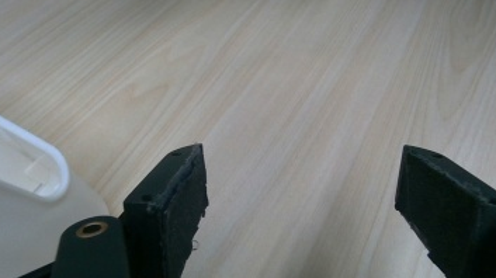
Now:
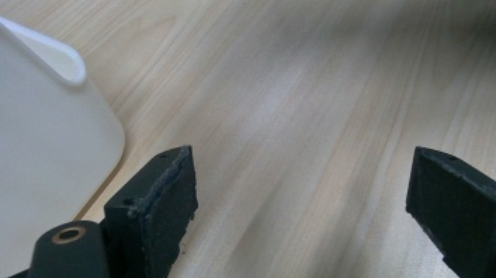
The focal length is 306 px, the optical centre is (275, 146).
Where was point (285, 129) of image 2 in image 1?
[273, 210]
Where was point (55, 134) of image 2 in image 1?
[34, 243]
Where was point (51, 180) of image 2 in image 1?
out of view
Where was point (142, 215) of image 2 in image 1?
on the gripper
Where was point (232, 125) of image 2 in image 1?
[220, 204]
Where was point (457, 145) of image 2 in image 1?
hidden
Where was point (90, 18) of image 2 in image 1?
[85, 83]
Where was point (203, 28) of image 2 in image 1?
[195, 97]
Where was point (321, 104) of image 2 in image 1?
[309, 183]
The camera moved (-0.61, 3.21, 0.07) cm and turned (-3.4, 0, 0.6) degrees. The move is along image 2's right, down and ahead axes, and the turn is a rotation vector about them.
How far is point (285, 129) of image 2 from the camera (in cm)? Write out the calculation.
Same point in image 1: (273, 210)
Lens distortion: small
Without the rotation = (273, 210) rotated by (3.4, 0, -0.6) degrees = (274, 191)
Shift in y = 191 − 129 = 62 px
Pixels from centre = 191 − 146 = 45 px
Depth = (focal length × move down − pixels from centre × move ahead) / shift = (306 × 3.21 − 45 × 0.07) / 62 = (982.26 − 3.15) / 62 = 979.11 / 62 = 15.8 cm
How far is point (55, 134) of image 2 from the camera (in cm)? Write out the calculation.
Same point in image 1: (34, 243)
Lens distortion: small
Without the rotation = (34, 243) rotated by (3.4, 0, -0.6) degrees = (39, 226)
Shift in y = 226 − 134 = 92 px
Pixels from centre = 226 − 146 = 80 px
Depth = (focal length × move down − pixels from centre × move ahead) / shift = (306 × 3.21 − 80 × 0.07) / 92 = (982.26 − 5.6) / 92 = 976.66 / 92 = 10.6 cm
